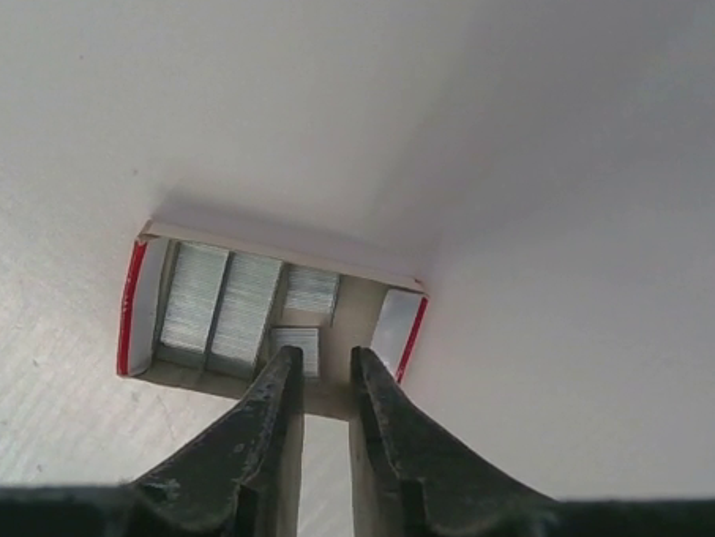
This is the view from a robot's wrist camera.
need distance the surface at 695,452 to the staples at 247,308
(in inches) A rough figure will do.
approx. 5in
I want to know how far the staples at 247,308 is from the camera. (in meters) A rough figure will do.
approx. 0.17m
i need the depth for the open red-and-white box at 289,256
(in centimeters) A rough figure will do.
approx. 16cm
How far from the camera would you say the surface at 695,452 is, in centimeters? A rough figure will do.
approx. 19cm
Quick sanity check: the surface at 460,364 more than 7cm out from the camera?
yes
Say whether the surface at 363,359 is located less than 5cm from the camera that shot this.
no
